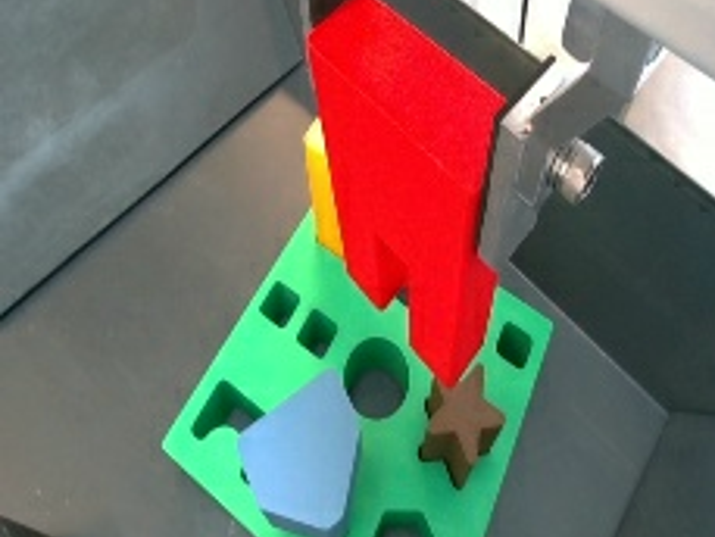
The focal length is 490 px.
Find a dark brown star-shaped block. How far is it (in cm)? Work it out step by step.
Pixel: (463, 426)
Opposite edges: (430, 460), (483, 387)
Size in pixels = √((483 - 430)² + (460 - 387)²) = 90 px
True size ≈ 6.1 cm
Depth = focal length × true size / size in pixels = 490 × 6.1 / 90 = 33.2 cm
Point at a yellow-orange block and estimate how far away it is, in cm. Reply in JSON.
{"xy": [320, 182], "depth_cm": 38.3}
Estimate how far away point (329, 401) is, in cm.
27.8
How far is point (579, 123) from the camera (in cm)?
10.6
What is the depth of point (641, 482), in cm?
41.1
